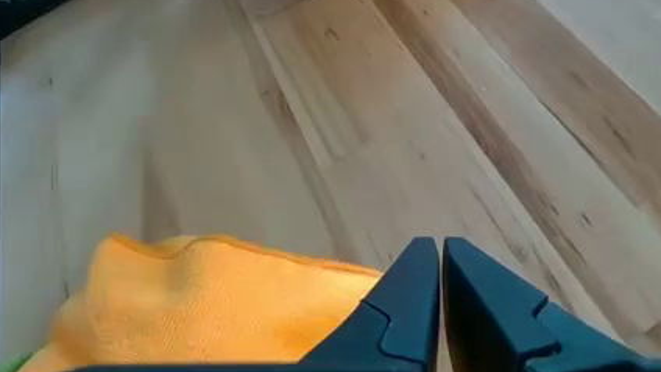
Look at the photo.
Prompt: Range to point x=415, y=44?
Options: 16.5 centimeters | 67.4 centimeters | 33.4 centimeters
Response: 33.4 centimeters

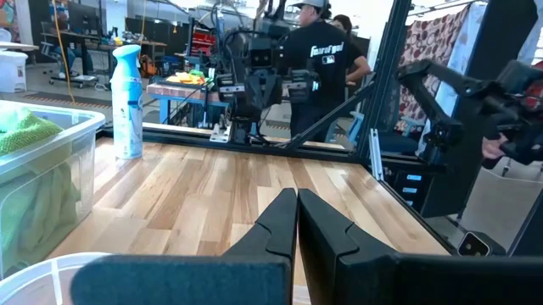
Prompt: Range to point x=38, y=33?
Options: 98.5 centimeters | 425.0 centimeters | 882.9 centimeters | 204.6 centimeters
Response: 425.0 centimeters

